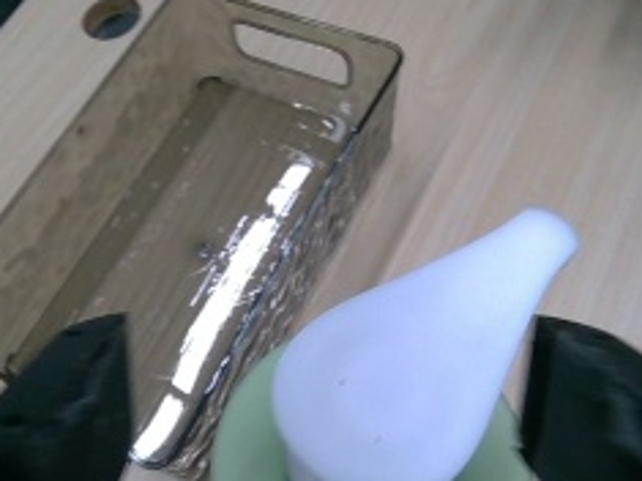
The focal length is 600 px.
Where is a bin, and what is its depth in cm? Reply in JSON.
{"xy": [39, 282], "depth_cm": 36.8}
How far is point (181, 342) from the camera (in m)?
0.363
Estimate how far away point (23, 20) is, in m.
0.484
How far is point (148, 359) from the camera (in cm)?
36.2
